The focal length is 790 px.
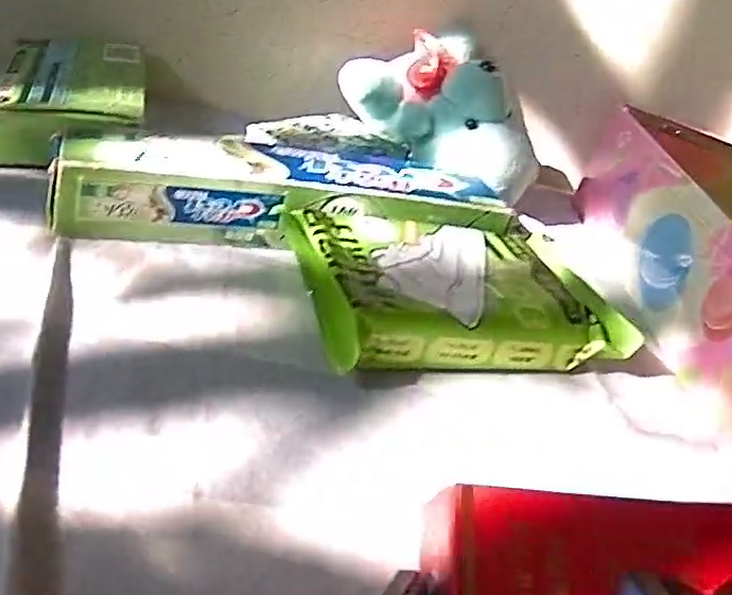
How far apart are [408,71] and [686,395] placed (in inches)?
8.38

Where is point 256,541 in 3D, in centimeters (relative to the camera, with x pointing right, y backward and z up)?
(-3.0, -19.8, -6.2)

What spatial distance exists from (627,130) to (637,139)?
15 mm

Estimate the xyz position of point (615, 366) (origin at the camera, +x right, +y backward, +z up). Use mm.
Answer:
(103, -316, -28)

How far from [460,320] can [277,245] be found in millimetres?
92

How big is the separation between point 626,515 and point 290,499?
3.87 inches

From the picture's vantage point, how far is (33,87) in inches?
13.14

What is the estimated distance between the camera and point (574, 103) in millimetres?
470

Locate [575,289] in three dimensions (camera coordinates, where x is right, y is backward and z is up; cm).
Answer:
(8.5, -31.7, 0.4)

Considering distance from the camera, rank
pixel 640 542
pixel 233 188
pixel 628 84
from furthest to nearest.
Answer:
pixel 628 84 → pixel 233 188 → pixel 640 542

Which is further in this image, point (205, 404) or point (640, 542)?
point (205, 404)

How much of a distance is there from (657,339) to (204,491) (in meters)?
0.231

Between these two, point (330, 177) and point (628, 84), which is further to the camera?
point (628, 84)

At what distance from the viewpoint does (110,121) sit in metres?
0.328

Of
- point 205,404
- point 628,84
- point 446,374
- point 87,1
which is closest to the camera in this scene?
point 205,404

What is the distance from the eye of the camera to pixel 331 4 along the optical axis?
428 millimetres

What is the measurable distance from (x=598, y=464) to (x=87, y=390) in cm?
16.9

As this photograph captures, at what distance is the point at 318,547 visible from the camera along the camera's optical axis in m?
0.201

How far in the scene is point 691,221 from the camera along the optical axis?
33.6 centimetres

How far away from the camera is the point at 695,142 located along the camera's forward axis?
18.78 inches

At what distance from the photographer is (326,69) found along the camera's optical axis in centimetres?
45.0

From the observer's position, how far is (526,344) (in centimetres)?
28.2
